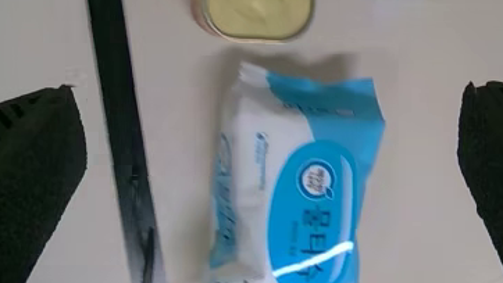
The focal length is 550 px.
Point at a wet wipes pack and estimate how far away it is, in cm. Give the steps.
Pixel: (299, 142)
Endpoints: (212, 202), (357, 220)
Apparent size = √((357 - 212)² + (220 - 202)²) = 146 px
Physical size ≈ 7.9 cm
Distance from the camera = focal length × physical size / apparent size = 550 × 7.9 / 146 = 29.8 cm
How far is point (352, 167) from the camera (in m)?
0.292
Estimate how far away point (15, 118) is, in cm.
9.7
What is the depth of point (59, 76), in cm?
27.9
